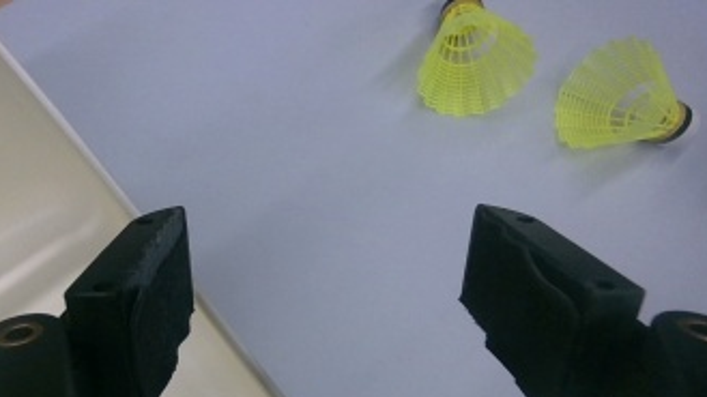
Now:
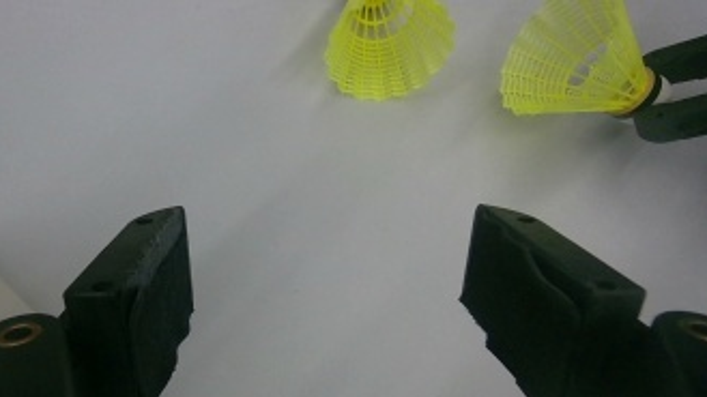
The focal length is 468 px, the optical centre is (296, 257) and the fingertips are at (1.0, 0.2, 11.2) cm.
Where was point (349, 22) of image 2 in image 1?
[438, 46]
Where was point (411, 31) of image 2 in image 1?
[493, 58]
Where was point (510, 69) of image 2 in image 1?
[561, 106]
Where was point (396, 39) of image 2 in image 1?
[478, 65]
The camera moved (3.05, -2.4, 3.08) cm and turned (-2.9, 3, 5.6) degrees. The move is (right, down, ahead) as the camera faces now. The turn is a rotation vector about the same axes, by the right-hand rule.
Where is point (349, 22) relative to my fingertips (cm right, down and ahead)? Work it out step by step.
Same point in image 1: (438, 46)
Lens distortion: small
With the camera's turn undone = (438, 46) rotated by (2.9, -3, -5.6) degrees = (392, 8)
Disparity in x = 392 − 349 = 43 px
Pixels from centre = 392 − 296 = 96 px
Depth = (focal length × move right − pixels from centre × move ahead) ÷ disparity = (468 × 3.05 − 96 × 3.08) ÷ 43 = (1427.4 − 295.68) ÷ 43 = 1131.72 ÷ 43 = 26.3 cm
Right of the camera = (x − centre x) × depth ÷ focal length = (349 − 296) × 26.3 ÷ 468 = 3.0 cm
Down from the camera = (y − centre y) × depth ÷ focal length = (22 − 257) × 26.3 ÷ 468 = -13.2 cm
Offset = (right, down, depth) − fingertips = (3.0, -13.2, 26.3) − (1.0, 0.2, 11.2) = (2.0, -13.4, 15.1) cm
Would the fingertips close on that exact spot? no
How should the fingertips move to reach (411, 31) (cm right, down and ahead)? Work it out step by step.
Same point in image 1: (493, 58)
Lens distortion: small
With the camera's turn undone = (493, 58) rotated by (2.9, -3, -5.6) degrees = (448, 16)
Disparity in x = 448 − 411 = 37 px
Pixels from centre = 448 − 296 = 152 px
Depth = (focal length × move right − pixels from centre × move ahead) ÷ disparity = (468 × 3.05 − 152 × 3.08) ÷ 37 = (1427.4 − 468.16) ÷ 37 = 959.24 ÷ 37 = 25.9 cm
Right of the camera = (x − centre x) × depth ÷ focal length = (411 − 296) × 25.9 ÷ 468 = 6.4 cm
Down from the camera = (y − centre y) × depth ÷ focal length = (31 − 257) × 25.9 ÷ 468 = -12.5 cm
Offset = (right, down, depth) − fingertips = (6.4, -12.5, 25.9) − (1.0, 0.2, 11.2) = (5.4, -12.7, 14.7) cm
Would the fingertips close on that exact spot? no
